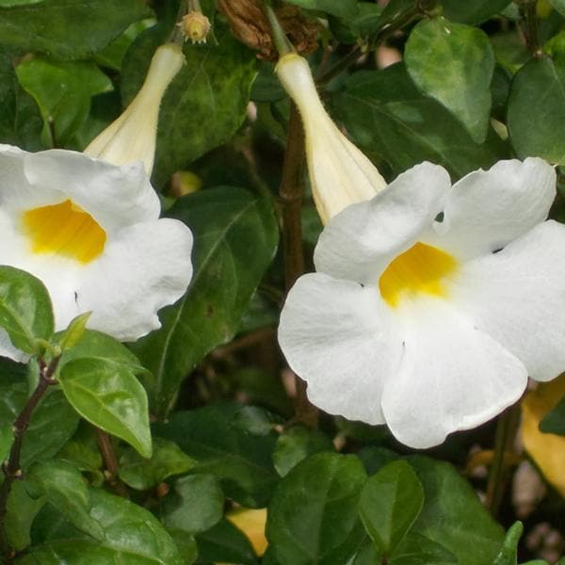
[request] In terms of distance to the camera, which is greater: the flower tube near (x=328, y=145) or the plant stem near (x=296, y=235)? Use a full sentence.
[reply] Checking the flower tube near (x=328, y=145) against the plant stem near (x=296, y=235), the farther from the camera turns out to be the plant stem.
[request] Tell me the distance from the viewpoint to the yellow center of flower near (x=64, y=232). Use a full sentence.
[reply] From the lens, the yellow center of flower near (x=64, y=232) is about 12.3 in away.
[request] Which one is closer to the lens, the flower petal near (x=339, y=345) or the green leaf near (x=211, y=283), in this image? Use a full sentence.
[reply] From the camera's viewpoint, the closer of the flower petal near (x=339, y=345) and the green leaf near (x=211, y=283) is the flower petal.
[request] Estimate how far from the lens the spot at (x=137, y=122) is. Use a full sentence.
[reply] From where the picture was taken, the spot at (x=137, y=122) is about 11.8 in away.
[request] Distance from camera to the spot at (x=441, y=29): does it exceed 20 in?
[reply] no
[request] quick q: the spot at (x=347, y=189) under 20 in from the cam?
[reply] yes
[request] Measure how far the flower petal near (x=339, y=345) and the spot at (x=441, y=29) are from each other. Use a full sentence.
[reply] Taking depth into account, the flower petal near (x=339, y=345) and the spot at (x=441, y=29) are 2.2 in apart.
